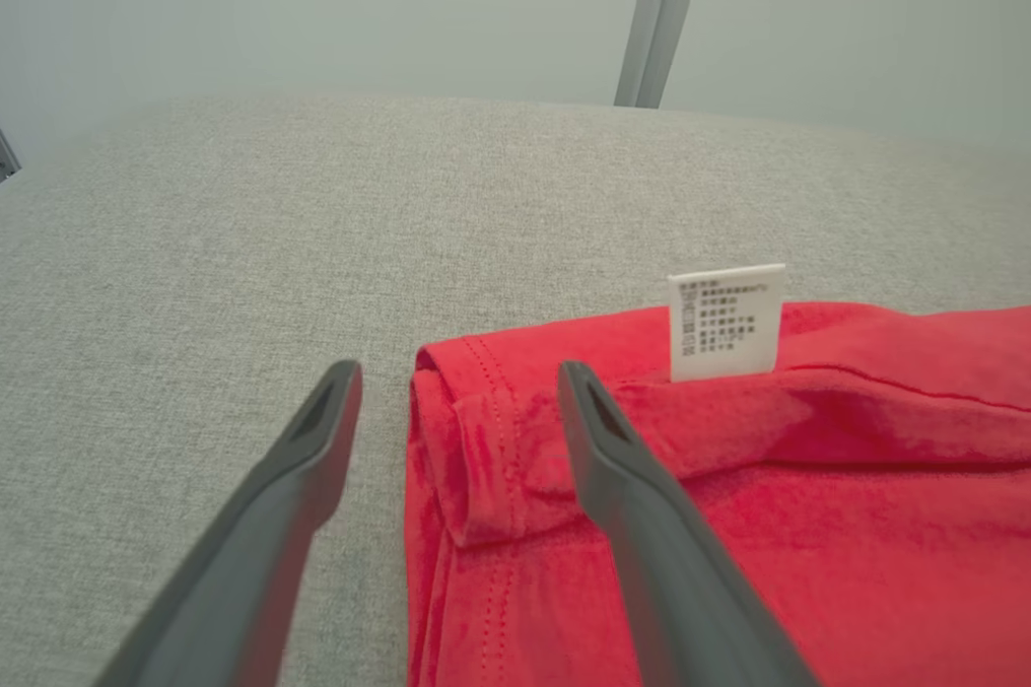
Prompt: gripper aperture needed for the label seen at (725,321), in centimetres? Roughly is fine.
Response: Approx. 3 centimetres.

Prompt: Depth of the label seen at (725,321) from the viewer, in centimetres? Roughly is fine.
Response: Approx. 12 centimetres.

